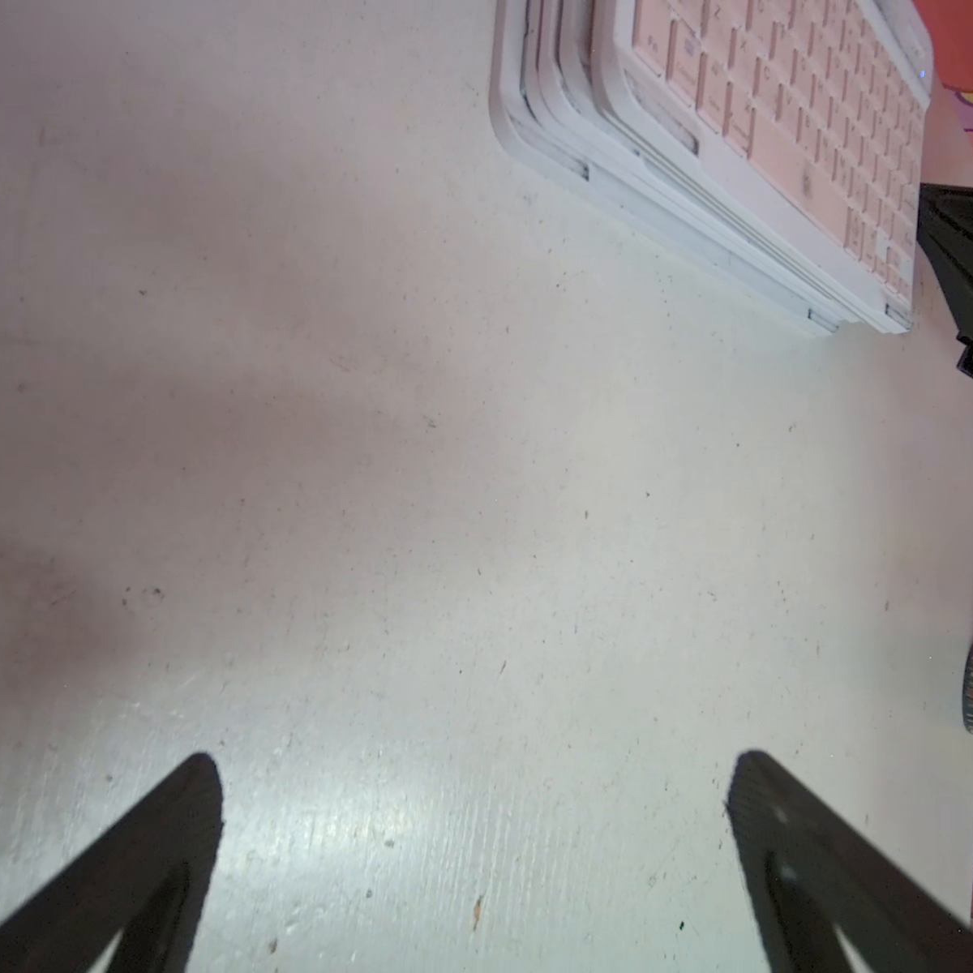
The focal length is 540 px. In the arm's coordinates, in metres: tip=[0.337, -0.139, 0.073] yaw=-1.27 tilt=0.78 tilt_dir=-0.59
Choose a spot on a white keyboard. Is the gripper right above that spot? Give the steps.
White keyboard: pixel (734, 116)
Going straight down, the gripper lands at: (337, 684)
Offset right in the picture ≈ 0.129 m
Offset up in the picture ≈ 0.167 m
Picture right, in the arm's axes = (cos(yaw), sin(yaw)) = (cos(-1.27), sin(-1.27)) = (0.296, -0.955)
Picture up, in the arm's axes = (-sin(yaw), cos(yaw)) = (0.955, 0.296)
Move = offset right × picture right + offset up × picture up = 0.129 × (0.296, -0.955) + 0.167 × (0.955, 0.296) = (0.198, -0.074) m
Target = tip + move = (0.337, -0.139) + (0.198, -0.074) = (0.535, -0.213) m
Distance to move = √(0.198² + (-0.074)²) = 0.211 m
Lined up (within 0.02 m)? 0.211 ≥ 0.02, so no
